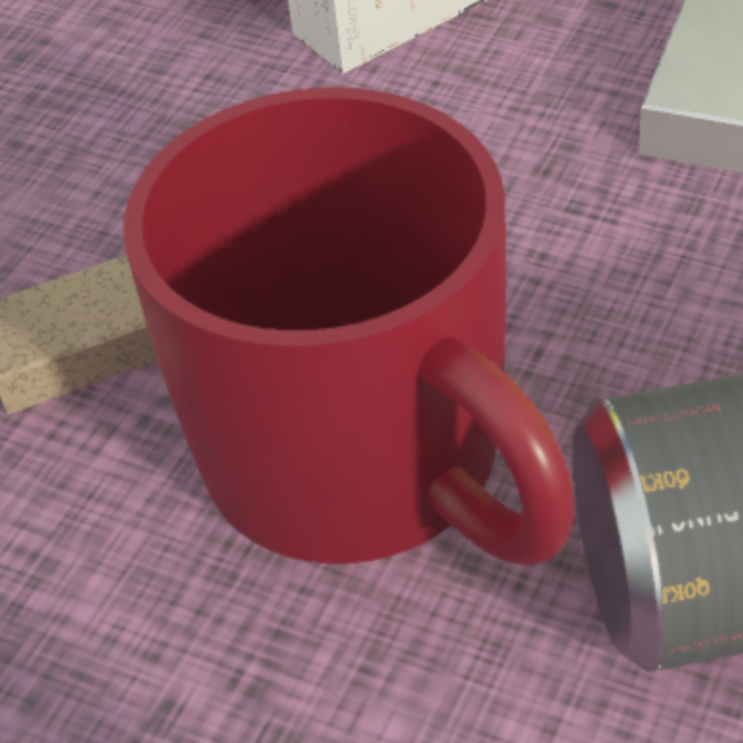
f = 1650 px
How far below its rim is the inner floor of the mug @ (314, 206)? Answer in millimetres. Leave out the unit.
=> 69
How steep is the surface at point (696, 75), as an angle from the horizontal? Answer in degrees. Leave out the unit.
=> 0
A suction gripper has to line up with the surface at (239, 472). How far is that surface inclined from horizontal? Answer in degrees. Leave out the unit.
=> 86
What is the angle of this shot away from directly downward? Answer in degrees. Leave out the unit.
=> 43
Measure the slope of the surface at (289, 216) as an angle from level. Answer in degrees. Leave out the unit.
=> 88
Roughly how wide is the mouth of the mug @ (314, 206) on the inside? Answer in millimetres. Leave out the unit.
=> 66
